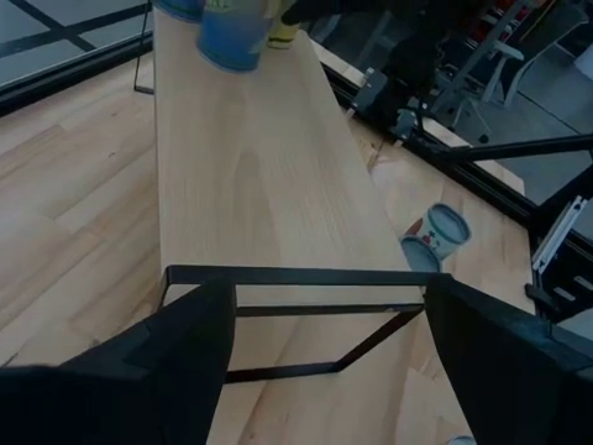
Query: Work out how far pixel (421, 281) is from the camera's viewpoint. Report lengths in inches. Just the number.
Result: 10.7
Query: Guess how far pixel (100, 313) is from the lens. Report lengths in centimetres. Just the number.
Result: 34.8
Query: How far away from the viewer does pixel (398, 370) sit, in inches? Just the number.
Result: 17.4
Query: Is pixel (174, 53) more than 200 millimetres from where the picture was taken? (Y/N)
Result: Y
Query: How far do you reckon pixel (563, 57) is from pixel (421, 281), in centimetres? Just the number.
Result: 527.2
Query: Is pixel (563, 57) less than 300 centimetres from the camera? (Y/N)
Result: N
